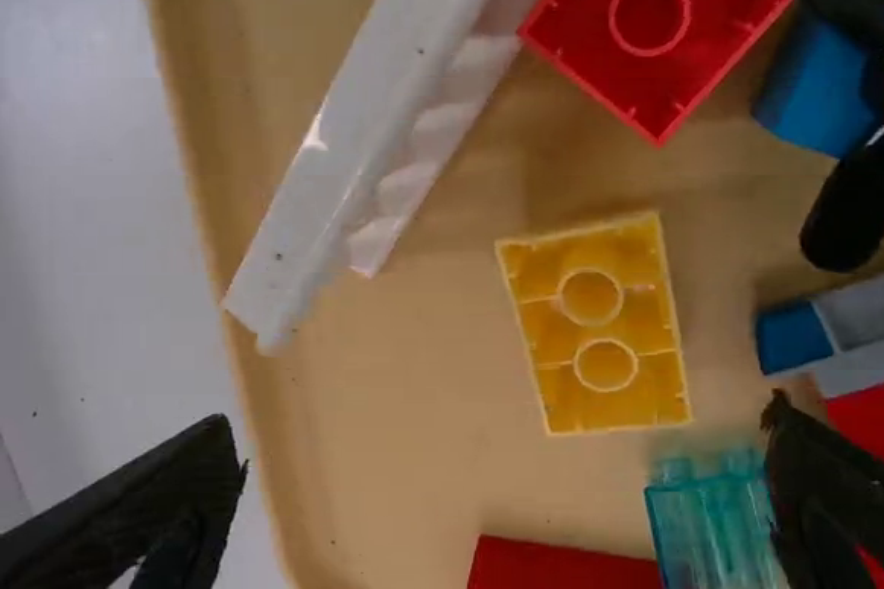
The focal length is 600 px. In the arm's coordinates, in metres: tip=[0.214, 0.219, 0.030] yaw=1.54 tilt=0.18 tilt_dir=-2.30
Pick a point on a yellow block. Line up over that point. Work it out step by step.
Yellow block: pixel (595, 323)
Going straight down, the gripper lands at: (523, 344)
Error right in the image ≈ 0.015 m
Error up in the image ≈ 0.005 m
Image right, in the arm's axes = (cos(yaw), sin(yaw)) = (cos(1.54), sin(1.54)) = (0.031, 1.000)
Image up, in the arm's axes = (-sin(yaw), cos(yaw)) = (-1.000, 0.031)
Move = error right × image right + error up × image up = 0.015 × (0.031, 1.000) + 0.005 × (-1.000, 0.031) = (-0.005, 0.015) m
Goal = tip + move = (0.214, 0.219) + (-0.005, 0.015) = (0.209, 0.234) m
Distance to move = √((-0.005)² + 0.015²) = 0.016 m
Lined up to begin with (within 0.02 m)? 0.016 < 0.02, so yes
